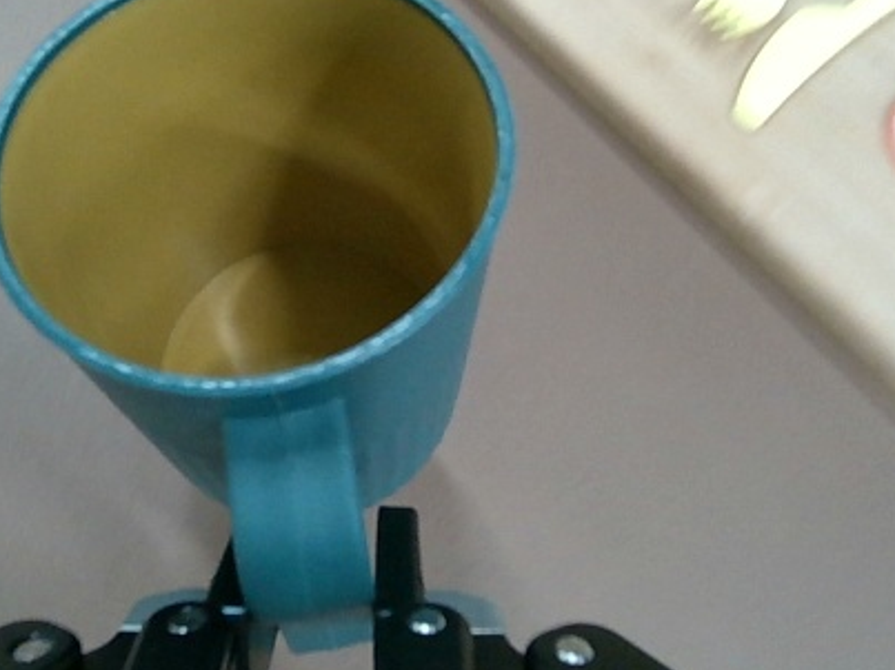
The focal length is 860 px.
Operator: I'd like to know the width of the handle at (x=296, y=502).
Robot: My estimate is 1.8 centimetres.
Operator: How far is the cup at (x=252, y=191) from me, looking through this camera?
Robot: 20.1 centimetres, roughly.
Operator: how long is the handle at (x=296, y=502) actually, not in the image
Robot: My estimate is 2.9 centimetres.
